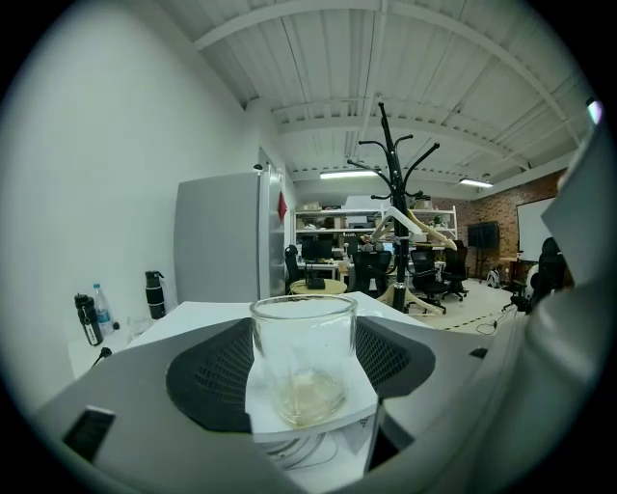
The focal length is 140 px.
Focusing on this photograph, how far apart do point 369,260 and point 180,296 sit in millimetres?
1902

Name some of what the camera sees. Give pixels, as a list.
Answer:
- clear glass cup (303,357)

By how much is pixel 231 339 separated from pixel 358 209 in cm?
336.8

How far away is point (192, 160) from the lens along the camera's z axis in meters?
0.77

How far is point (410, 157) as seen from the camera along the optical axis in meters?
2.45

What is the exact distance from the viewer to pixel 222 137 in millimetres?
1023

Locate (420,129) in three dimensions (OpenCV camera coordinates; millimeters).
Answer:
(1676, -1632, 1442)

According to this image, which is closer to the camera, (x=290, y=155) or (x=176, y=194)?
(x=176, y=194)

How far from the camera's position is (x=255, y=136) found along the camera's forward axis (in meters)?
1.26

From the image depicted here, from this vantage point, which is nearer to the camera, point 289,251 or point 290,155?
point 289,251

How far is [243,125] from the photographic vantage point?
1.28 meters

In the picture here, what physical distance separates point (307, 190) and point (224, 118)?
2.85 metres

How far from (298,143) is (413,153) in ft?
7.62

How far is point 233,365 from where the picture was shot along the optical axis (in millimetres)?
60

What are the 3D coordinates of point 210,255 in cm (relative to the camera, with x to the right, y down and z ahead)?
(-45.0, 6.0, 63.0)

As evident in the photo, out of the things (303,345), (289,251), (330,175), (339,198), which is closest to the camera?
(303,345)

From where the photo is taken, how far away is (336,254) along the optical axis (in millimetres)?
3099

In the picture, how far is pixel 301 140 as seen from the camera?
2246mm
